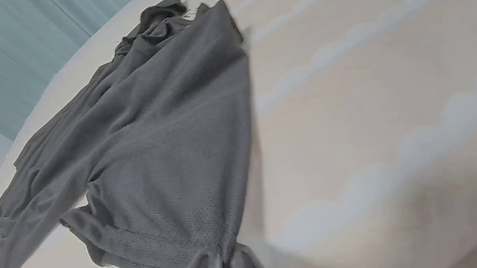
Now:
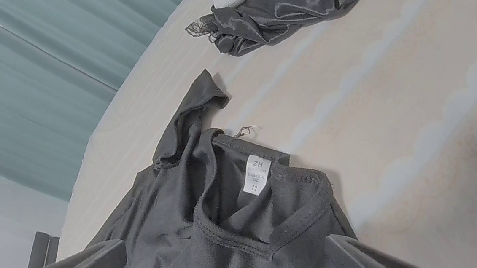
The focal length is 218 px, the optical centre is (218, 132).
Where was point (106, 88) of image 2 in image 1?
[84, 34]
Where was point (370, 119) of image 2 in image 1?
[271, 2]
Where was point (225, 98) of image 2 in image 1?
[184, 9]
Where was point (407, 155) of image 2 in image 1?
[286, 12]
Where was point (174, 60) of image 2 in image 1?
[155, 1]
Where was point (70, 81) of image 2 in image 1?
[49, 19]
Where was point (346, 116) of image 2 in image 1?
[258, 3]
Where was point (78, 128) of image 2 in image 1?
[45, 68]
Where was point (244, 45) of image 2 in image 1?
out of view
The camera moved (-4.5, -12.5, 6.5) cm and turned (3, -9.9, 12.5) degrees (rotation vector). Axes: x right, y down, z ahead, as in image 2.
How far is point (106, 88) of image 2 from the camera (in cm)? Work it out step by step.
Match in image 1: (84, 34)
Lens distortion: too large to triangulate
Depth by eye ≈ 158.9 cm
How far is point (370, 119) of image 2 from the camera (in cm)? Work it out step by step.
Match in image 1: (271, 2)
Lens distortion: too large to triangulate
Depth by eye ≈ 13.1 cm
